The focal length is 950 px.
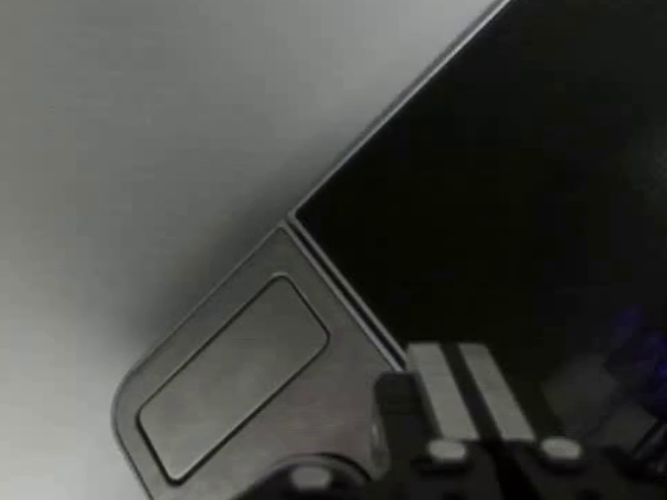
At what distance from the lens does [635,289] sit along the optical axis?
0.216 meters

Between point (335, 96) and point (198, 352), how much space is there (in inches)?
3.12

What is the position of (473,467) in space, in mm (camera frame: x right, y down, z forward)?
(18, 28, 123)

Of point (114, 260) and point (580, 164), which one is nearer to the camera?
point (580, 164)

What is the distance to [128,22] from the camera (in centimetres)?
20.7

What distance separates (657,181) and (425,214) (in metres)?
0.055

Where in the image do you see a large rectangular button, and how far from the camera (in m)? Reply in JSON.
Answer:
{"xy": [232, 381], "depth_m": 0.252}

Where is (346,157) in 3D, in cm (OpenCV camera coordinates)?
(0.3, -2.5, 26.2)

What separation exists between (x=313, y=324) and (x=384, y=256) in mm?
25

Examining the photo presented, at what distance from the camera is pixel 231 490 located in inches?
9.48

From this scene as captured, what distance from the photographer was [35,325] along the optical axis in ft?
0.833

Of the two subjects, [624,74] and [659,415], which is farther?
[624,74]

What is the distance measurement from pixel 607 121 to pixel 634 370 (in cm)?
6.0

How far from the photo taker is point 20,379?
0.870 ft

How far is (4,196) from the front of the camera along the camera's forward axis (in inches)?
8.66

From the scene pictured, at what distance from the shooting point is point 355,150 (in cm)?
26.2

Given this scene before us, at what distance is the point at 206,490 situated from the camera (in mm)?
244

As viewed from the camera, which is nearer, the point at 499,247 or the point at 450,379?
the point at 450,379
